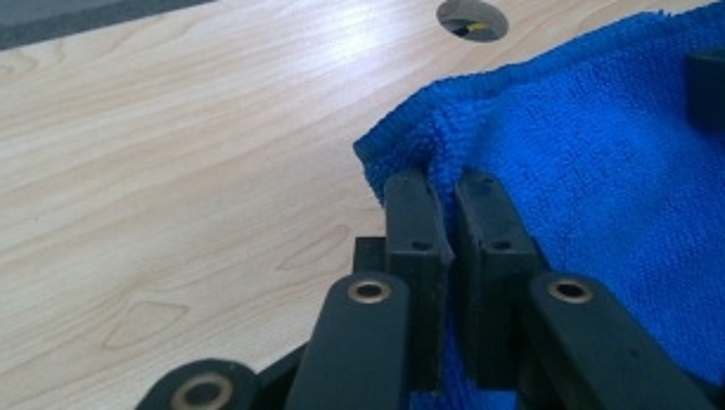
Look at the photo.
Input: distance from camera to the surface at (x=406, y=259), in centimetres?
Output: Around 7.5 cm.
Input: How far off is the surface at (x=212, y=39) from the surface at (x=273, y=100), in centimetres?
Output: 6.3 cm
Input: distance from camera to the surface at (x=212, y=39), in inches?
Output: It's 11.8 in away.
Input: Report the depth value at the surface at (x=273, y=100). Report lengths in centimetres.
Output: About 27.6 cm from the camera.
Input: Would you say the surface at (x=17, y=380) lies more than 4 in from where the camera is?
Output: yep
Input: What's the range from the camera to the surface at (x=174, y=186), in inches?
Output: Roughly 9.4 in.
